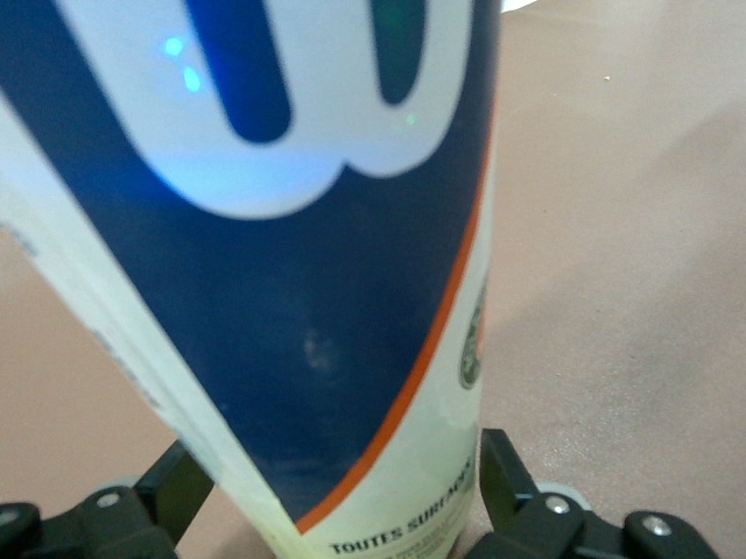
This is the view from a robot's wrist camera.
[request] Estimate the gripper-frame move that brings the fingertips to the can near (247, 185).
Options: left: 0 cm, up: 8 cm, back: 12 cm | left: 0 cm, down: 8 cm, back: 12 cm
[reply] left: 0 cm, up: 8 cm, back: 12 cm
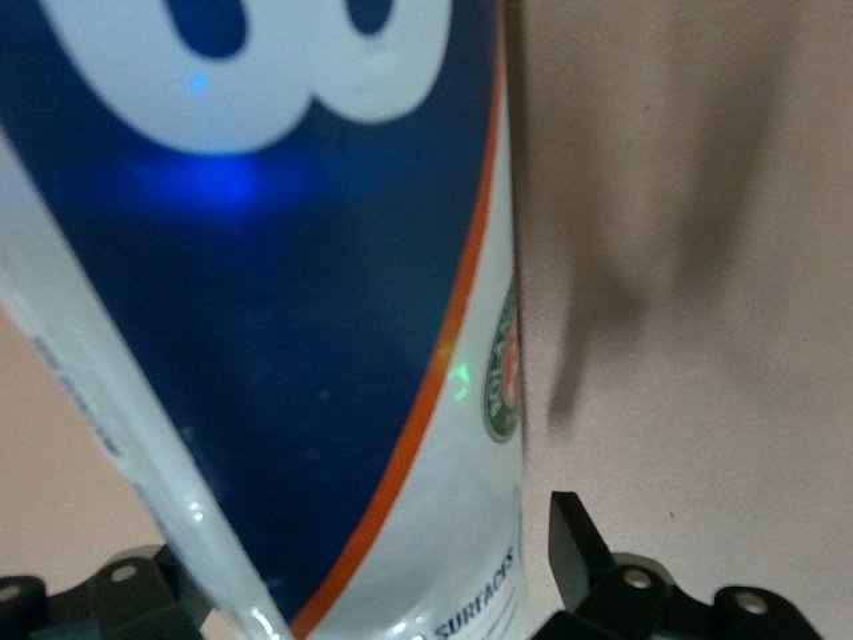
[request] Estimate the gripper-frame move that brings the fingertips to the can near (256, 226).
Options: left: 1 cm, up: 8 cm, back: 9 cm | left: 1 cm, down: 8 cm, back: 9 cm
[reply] left: 1 cm, up: 8 cm, back: 9 cm
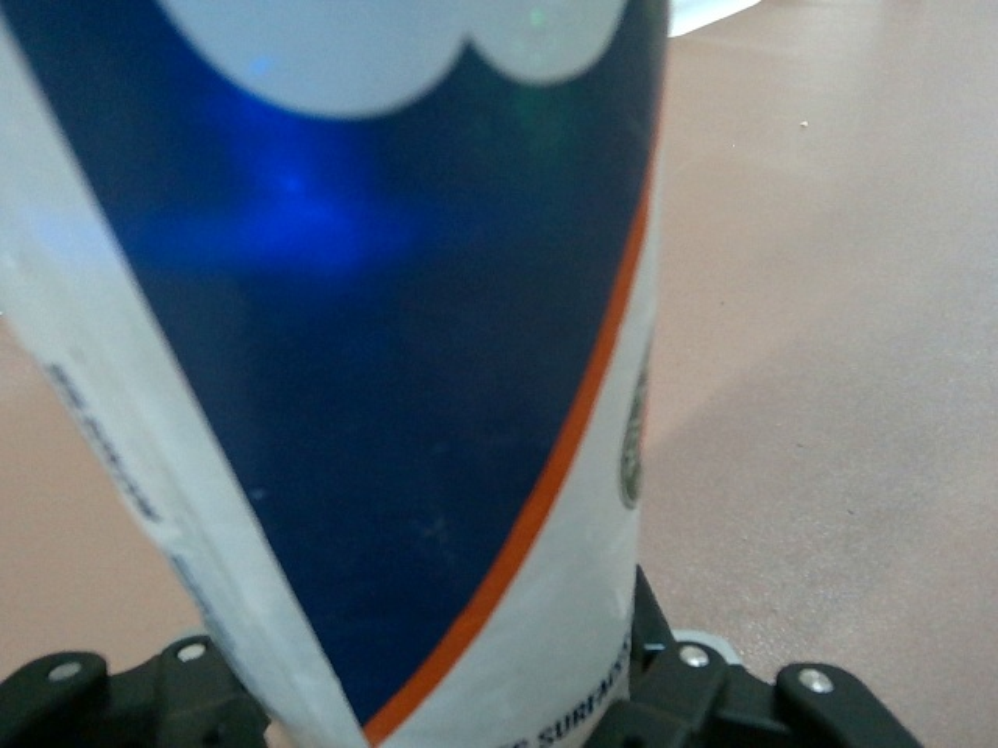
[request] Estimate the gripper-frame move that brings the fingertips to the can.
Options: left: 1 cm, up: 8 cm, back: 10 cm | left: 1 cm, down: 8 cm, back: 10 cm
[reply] left: 1 cm, up: 8 cm, back: 10 cm
